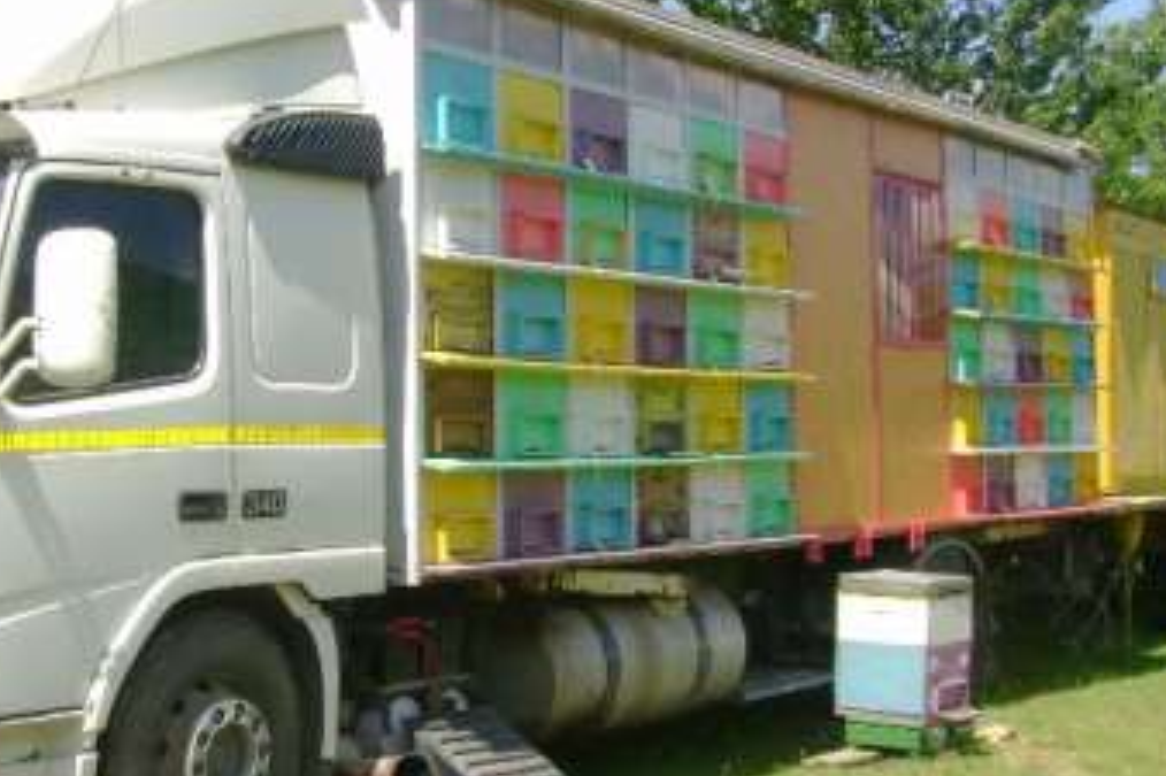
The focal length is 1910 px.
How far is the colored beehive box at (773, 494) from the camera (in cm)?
990.6
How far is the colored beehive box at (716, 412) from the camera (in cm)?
940.6
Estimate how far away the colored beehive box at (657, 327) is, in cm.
895.3
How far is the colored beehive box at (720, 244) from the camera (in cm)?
945.3
